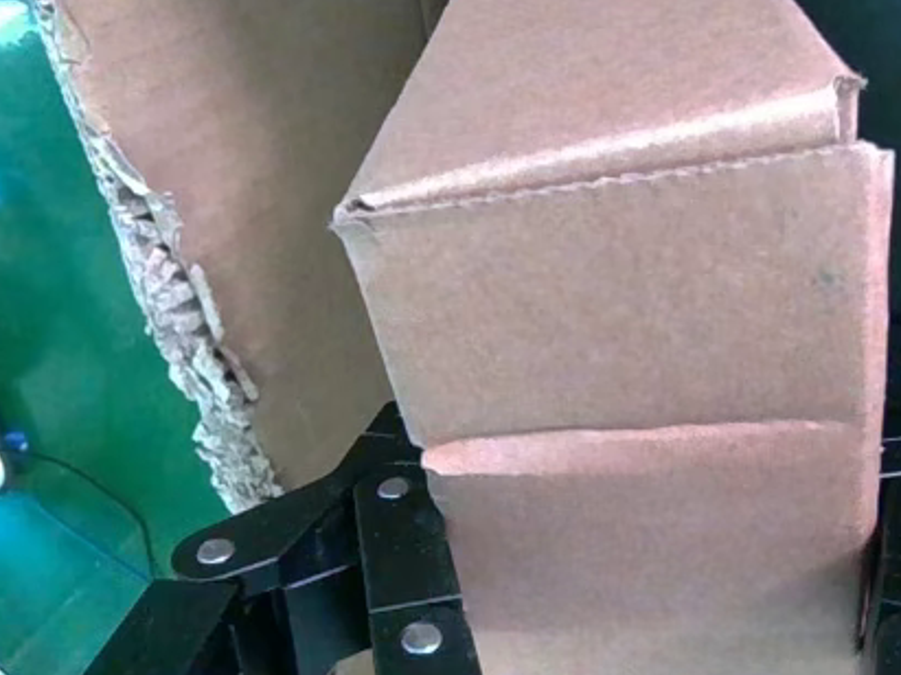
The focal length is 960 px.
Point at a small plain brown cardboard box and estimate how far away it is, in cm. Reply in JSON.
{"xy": [614, 211], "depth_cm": 10.5}
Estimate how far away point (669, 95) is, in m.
0.11
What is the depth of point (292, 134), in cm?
26.9
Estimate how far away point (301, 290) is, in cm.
27.7
